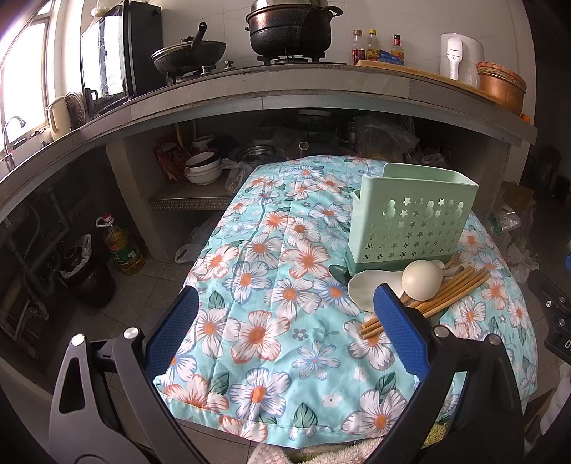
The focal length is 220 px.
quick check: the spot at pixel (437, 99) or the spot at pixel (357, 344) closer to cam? the spot at pixel (357, 344)
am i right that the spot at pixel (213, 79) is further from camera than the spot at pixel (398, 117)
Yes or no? no
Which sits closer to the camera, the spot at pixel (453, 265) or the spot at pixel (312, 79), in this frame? the spot at pixel (453, 265)
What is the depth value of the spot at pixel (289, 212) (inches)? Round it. 15 inches
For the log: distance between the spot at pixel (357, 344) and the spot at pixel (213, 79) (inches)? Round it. 24 inches
